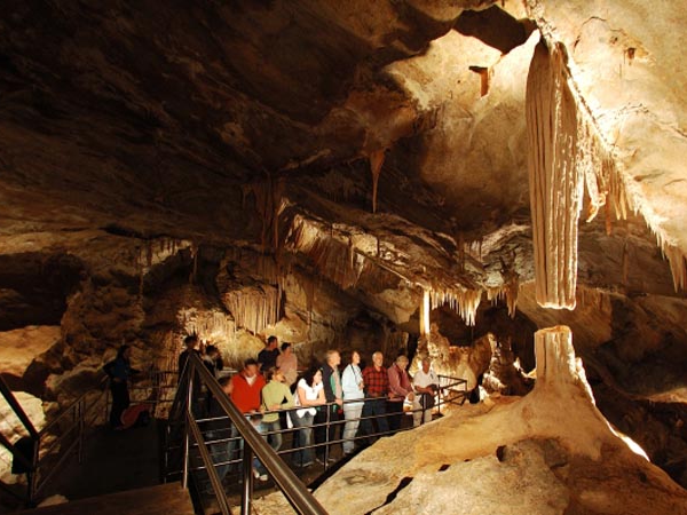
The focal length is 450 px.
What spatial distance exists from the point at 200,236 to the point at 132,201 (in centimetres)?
240

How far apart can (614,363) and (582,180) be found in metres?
8.57

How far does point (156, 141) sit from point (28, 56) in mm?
1630

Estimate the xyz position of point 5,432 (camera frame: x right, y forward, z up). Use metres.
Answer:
(-4.74, 6.67, -2.46)

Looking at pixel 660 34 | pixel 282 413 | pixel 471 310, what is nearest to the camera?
pixel 660 34

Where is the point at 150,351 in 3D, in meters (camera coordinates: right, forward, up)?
(-4.32, 10.48, -2.13)

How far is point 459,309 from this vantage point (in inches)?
445

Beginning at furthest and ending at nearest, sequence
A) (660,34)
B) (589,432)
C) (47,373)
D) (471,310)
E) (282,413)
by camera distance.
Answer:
(471,310)
(47,373)
(282,413)
(589,432)
(660,34)

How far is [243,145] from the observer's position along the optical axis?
634 cm

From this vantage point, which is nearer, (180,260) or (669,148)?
(669,148)

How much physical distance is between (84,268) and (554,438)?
913 cm

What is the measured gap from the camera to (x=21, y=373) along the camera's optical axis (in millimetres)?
7791

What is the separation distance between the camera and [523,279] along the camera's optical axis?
920 cm

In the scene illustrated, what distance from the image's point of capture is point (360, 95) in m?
5.34

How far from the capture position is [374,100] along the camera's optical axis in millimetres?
5451

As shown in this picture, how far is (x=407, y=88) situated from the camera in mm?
5309

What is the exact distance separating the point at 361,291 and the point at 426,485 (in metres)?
9.74

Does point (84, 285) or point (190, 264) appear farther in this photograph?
point (190, 264)

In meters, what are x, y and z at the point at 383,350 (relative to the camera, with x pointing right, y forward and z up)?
(1.27, 14.17, -2.94)

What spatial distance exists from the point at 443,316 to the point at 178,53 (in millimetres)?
11454

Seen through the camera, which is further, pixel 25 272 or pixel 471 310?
pixel 471 310

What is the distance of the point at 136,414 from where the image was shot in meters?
6.89

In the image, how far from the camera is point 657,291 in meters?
7.90
